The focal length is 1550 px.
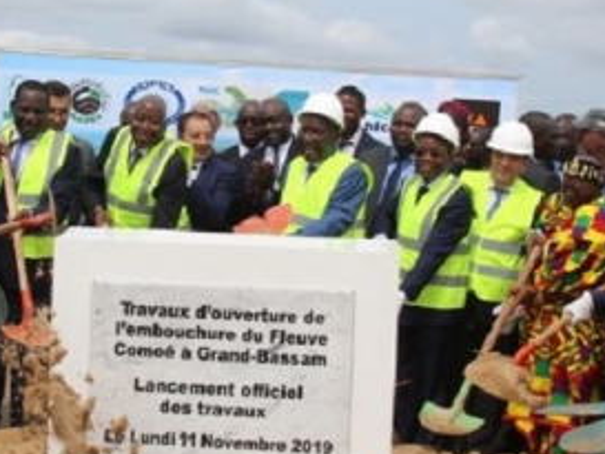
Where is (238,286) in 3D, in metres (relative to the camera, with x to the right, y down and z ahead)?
(-0.24, 0.23, 5.86)

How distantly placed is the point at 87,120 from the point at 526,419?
20.5 ft

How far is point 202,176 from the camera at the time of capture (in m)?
9.37

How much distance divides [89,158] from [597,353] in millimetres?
3591

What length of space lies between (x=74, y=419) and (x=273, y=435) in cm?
76

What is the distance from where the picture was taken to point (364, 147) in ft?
35.3

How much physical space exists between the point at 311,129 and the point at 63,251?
8.54 ft

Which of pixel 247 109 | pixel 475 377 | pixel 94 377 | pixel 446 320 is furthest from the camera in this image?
pixel 247 109

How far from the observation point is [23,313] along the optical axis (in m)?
8.31

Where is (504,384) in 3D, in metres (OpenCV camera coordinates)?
(0.91, 0.71, 7.09)

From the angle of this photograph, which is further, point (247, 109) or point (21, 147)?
point (247, 109)

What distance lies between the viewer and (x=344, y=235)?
8.13 meters

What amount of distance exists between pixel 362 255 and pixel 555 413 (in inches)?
58.1

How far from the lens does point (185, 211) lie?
30.8 ft

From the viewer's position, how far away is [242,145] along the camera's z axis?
35.4 ft

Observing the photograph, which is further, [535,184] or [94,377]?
[535,184]

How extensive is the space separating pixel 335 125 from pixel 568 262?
4.61 feet

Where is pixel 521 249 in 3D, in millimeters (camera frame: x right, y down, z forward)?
(1197, 122, 8580)

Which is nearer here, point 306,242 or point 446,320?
point 306,242

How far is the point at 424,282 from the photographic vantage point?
854 centimetres

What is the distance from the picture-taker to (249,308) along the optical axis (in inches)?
231

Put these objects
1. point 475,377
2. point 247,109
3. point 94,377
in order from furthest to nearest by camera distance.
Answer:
point 247,109
point 475,377
point 94,377

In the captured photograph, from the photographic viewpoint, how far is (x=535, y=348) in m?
7.94
